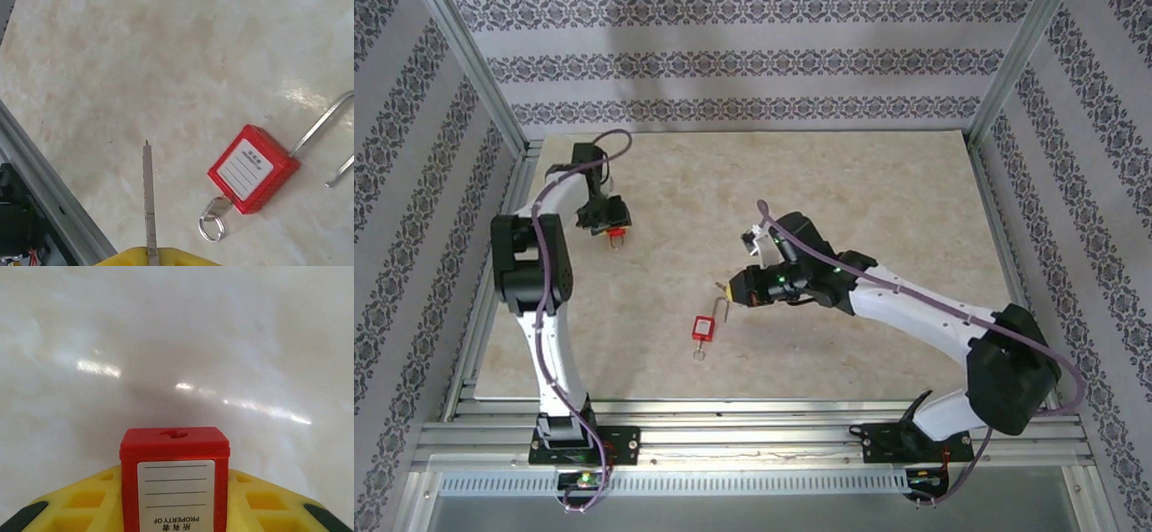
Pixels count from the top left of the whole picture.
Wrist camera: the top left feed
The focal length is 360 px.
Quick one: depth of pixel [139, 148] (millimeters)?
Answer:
I'd estimate 321 millimeters.
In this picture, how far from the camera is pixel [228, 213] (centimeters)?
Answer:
Estimated at 26.0 centimeters.
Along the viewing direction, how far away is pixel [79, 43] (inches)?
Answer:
15.6 inches.
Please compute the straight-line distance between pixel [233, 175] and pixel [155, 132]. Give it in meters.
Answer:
Around 0.096 meters, point to point.
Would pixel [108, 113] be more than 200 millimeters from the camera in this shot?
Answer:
yes
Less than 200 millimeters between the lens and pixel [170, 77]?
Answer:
no
